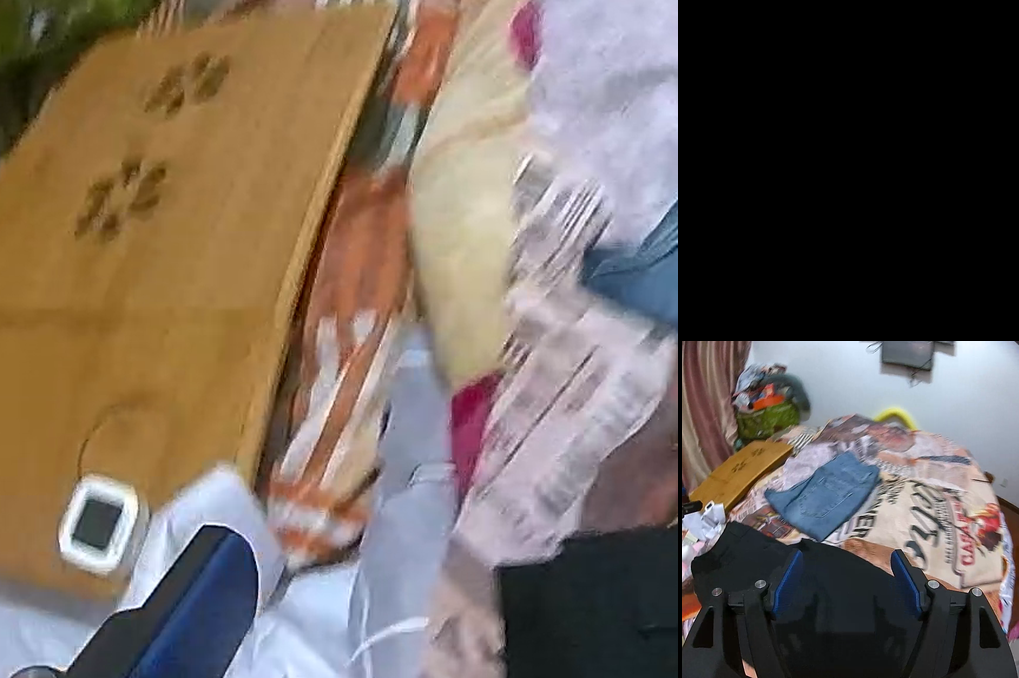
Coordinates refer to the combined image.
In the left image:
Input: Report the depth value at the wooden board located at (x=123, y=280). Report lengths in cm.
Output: 44.4 cm, roughly.
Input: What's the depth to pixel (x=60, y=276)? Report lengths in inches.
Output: It's 18.3 in away.
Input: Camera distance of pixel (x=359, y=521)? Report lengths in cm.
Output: That's 36.7 cm.
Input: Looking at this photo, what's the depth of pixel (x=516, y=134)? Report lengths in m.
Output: Roughly 0.392 m.
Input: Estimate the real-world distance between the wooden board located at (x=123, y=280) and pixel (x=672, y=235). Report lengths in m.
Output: 0.322 m
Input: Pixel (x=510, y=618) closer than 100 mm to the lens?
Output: no
